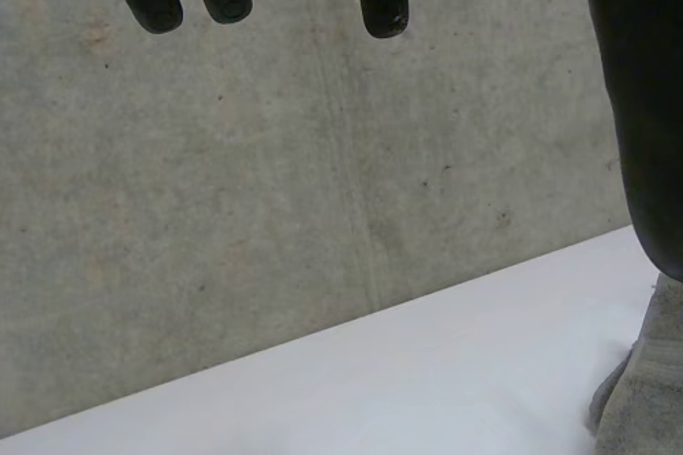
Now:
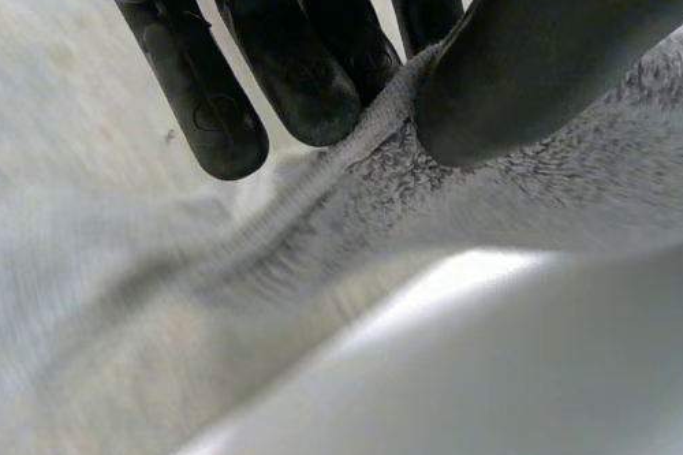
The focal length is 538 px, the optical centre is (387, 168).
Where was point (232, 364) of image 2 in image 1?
[268, 311]
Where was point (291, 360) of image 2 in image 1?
[315, 322]
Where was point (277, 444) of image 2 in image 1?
[284, 393]
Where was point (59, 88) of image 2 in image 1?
[194, 51]
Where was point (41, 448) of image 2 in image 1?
[113, 328]
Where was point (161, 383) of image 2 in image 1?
[210, 309]
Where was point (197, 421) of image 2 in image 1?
[229, 346]
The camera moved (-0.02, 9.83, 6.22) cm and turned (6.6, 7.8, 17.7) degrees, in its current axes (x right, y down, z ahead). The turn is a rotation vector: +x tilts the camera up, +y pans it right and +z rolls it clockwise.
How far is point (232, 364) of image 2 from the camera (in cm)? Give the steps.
Match in image 1: (268, 311)
Lens distortion: small
Corrected for the turn = (268, 311) rotated by (-6.6, -7.8, -17.7) degrees = (247, 429)
Shift in y = 429 - 364 = 65 px
Pixels from centre = 429 - 168 = 261 px
Depth = (focal length * move down - pixels from centre * move ahead) / shift = (538 * 9.83 - 261 * 6.22) / 65 = (5288.54 - 1623.42) / 65 = 3665.12 / 65 = 56.4 cm
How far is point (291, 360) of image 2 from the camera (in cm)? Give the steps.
Match in image 1: (315, 322)
Lens distortion: small
Corrected for the turn = (315, 322) rotated by (-6.6, -7.8, -17.7) degrees = (299, 423)
Shift in y = 423 - 360 = 63 px
Pixels from centre = 423 - 168 = 255 px
Depth = (focal length * move down - pixels from centre * move ahead) / shift = (538 * 9.83 - 255 * 6.22) / 63 = (5288.54 - 1586.1) / 63 = 3702.44 / 63 = 58.8 cm
